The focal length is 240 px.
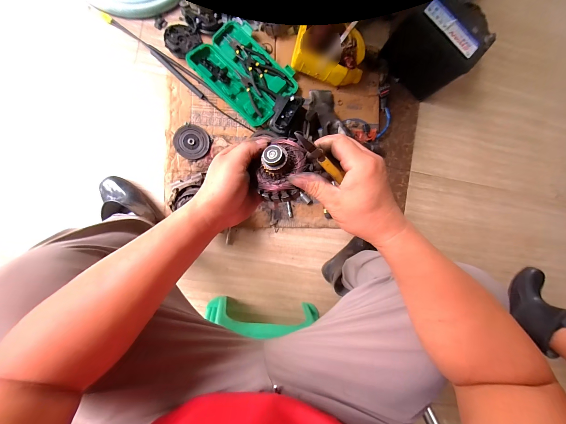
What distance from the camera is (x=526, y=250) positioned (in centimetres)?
92.9

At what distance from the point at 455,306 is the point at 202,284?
67.6cm

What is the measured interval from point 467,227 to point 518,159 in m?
0.366

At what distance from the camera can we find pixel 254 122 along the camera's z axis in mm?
747

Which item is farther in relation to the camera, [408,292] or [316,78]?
[316,78]

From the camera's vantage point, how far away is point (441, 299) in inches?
9.98

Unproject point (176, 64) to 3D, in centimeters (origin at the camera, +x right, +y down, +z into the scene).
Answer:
(-34.0, -47.1, 76.2)

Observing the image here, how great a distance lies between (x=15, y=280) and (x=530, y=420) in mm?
525

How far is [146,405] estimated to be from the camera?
12.56 inches

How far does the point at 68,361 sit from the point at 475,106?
128.9cm

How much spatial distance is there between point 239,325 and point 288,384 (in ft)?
1.003

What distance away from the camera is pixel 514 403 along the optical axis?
0.214 m

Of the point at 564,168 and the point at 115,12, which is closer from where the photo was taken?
the point at 115,12

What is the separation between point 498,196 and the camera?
905 mm

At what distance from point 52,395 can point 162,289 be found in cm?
11.3

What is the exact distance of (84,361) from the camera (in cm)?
21.9

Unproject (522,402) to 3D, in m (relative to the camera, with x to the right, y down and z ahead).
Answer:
(0.214, 0.170, 0.214)

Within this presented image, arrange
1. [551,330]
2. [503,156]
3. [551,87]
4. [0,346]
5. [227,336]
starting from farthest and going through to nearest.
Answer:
[551,87], [503,156], [551,330], [227,336], [0,346]

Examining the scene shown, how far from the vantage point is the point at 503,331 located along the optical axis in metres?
0.242

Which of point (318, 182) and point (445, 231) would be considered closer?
point (318, 182)

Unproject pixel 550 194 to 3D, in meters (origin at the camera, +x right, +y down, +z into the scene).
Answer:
(1.083, -0.072, 0.966)

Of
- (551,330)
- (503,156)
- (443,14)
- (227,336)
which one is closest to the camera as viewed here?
(227,336)

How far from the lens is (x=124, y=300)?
0.233 meters
